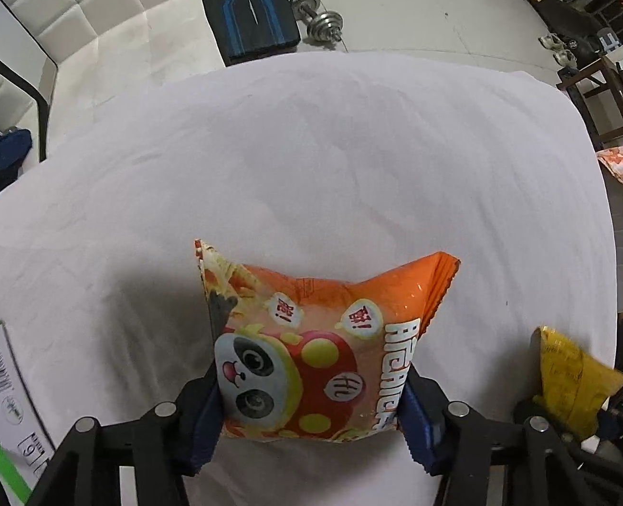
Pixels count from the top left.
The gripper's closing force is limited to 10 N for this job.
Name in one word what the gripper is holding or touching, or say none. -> Packet
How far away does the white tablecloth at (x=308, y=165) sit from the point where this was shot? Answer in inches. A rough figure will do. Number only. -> 5
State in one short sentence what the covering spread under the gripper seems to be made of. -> It seems to be made of white fabric.
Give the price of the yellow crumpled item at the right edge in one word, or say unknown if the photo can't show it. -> Unknown
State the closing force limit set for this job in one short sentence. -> The closing force limit is 10 N.
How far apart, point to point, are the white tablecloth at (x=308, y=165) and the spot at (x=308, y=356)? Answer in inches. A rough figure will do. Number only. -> 4
